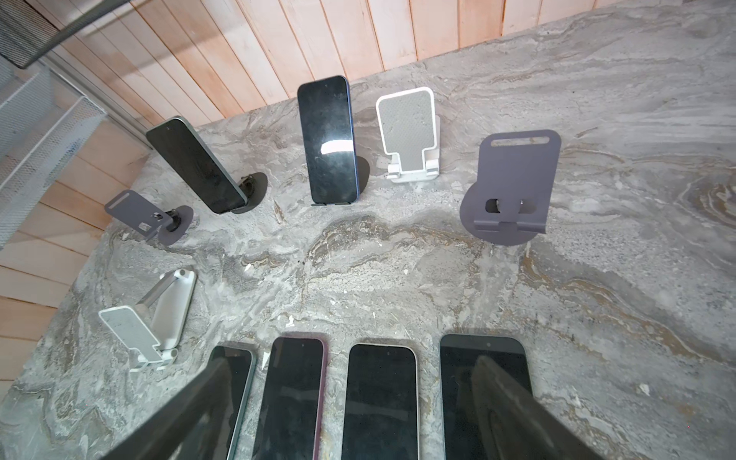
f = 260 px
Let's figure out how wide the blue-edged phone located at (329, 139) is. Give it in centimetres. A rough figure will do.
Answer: about 7 centimetres
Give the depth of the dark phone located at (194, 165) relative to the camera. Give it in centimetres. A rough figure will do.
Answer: about 37 centimetres
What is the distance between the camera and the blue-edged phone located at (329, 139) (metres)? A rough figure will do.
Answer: about 0.33 metres
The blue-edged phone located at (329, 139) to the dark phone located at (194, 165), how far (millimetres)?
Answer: about 204 millimetres
